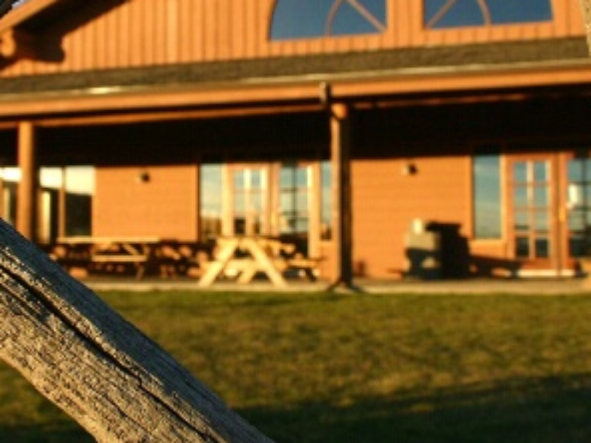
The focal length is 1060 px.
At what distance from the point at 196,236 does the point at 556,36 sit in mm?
7161

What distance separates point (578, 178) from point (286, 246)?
4.81 meters

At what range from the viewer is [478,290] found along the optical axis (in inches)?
571

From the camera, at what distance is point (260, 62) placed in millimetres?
15486

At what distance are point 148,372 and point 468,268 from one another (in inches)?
653

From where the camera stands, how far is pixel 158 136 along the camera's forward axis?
1915cm

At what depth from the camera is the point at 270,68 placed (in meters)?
15.1

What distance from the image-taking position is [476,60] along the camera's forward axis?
14079mm

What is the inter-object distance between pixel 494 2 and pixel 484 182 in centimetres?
309

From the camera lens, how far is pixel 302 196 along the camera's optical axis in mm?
18428

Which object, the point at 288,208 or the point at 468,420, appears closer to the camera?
the point at 468,420

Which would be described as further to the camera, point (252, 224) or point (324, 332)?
point (252, 224)

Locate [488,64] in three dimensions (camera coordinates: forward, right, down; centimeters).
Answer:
(1392, 251, -205)

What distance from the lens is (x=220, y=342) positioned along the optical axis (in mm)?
9386

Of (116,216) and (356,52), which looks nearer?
(356,52)

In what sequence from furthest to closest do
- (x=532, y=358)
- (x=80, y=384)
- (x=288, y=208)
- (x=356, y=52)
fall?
(x=288, y=208) > (x=356, y=52) > (x=532, y=358) > (x=80, y=384)

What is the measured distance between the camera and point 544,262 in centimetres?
1737

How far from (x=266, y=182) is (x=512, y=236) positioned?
4.26 m

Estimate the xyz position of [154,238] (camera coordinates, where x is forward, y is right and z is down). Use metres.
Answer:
(17.34, -2.33, 0.28)

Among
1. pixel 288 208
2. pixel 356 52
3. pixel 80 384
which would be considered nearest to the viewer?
pixel 80 384

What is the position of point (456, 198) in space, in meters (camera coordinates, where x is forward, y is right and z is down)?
(17.70, 2.64, -0.39)

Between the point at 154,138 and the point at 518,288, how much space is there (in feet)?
25.0

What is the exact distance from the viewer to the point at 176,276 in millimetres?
18737
